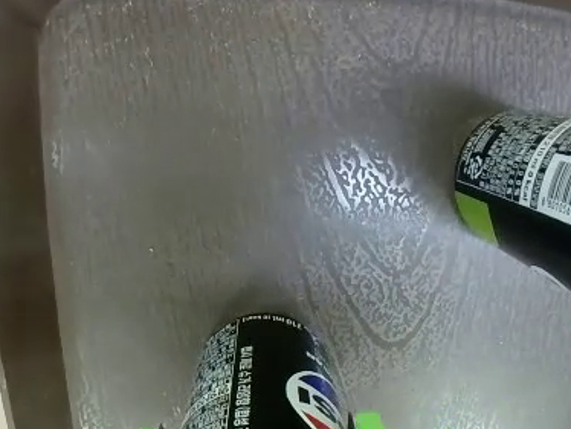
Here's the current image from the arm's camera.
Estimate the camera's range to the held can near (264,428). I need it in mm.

116 millimeters

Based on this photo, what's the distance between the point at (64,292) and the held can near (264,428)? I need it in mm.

120 millimeters

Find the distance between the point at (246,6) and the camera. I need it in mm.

186 millimeters

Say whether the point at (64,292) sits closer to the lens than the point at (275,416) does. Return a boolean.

false

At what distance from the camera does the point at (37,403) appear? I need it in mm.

196 millimeters

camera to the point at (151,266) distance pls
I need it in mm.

202 millimeters

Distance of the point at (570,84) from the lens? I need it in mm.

200 millimeters

